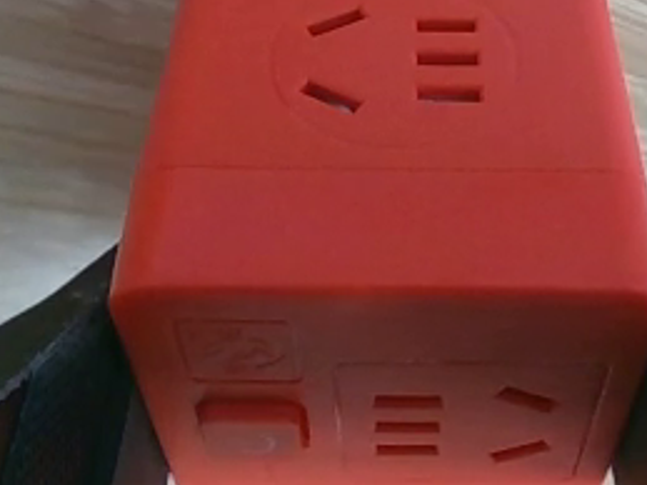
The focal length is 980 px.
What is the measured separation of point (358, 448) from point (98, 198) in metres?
0.07

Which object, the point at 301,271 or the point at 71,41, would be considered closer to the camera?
the point at 301,271

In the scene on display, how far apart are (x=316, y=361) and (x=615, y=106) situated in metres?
0.05

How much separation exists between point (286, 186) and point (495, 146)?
2.4 cm

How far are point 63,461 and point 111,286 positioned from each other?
0.063ft

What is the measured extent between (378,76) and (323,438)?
0.04 m

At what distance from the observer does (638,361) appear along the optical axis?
110mm

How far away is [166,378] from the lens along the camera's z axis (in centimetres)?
11.6

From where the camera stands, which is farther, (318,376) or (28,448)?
(318,376)

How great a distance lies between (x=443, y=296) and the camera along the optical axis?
0.10 meters

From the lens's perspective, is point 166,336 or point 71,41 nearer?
point 166,336

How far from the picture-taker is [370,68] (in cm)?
11.9

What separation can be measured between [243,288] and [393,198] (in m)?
0.02

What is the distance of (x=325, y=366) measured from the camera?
112 mm

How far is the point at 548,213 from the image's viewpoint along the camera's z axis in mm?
106

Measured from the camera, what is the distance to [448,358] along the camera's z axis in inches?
4.34

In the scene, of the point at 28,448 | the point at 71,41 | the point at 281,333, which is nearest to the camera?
the point at 28,448

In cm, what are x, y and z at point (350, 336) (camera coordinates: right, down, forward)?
(0.3, 1.0, 10.8)

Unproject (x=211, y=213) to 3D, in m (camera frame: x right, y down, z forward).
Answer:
(-0.012, -0.003, 0.108)

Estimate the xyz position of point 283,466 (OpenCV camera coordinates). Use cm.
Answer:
(-0.5, 2.8, 13.0)

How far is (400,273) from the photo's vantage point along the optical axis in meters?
0.10

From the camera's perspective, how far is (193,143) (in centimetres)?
11.3

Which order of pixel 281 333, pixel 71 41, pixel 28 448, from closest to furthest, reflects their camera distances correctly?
pixel 28 448, pixel 281 333, pixel 71 41
